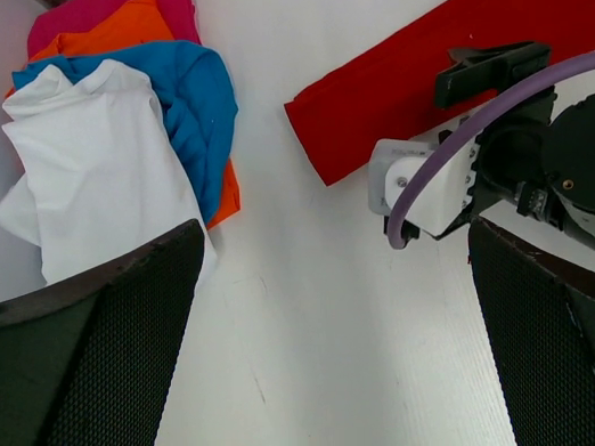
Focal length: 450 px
How far should I advance the hand so its fingertips are level with the blue t-shirt located at (189, 75), in cm?

27.5

Robot self-check: advance 20 centimeters in gripper direction; still short of the orange t-shirt located at (136, 23)? Return a boolean.

True

Sideways adjustment for the orange t-shirt located at (136, 23), in cm? Count right as positive.

-20.9

Tell me which way, left or right, the TCP should go for the blue t-shirt located at (189, 75).

left

